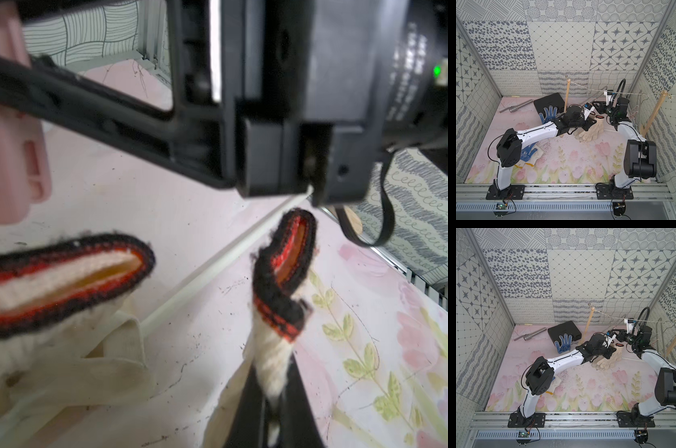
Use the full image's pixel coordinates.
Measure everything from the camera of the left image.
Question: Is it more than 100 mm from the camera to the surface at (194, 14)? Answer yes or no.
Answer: No.

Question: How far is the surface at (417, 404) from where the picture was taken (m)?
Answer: 0.308 m.

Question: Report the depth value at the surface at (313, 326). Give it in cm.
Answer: 33.1 cm.

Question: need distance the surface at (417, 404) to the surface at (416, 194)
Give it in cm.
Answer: 28.4 cm.

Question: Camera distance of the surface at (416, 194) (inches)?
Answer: 15.9 in.

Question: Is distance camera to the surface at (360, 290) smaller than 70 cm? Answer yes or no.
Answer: Yes.

